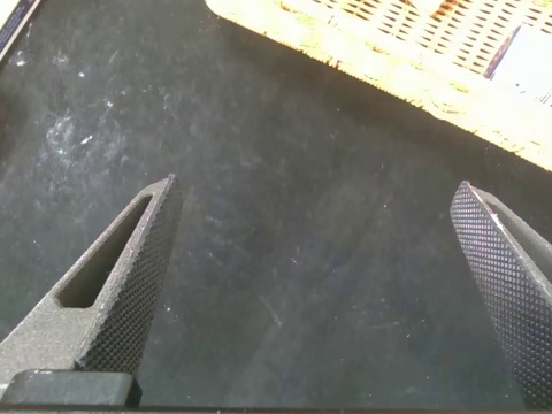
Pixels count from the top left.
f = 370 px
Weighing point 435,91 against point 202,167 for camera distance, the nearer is point 435,91.
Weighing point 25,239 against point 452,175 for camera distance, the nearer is point 452,175.
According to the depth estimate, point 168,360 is 293 millimetres from the camera.
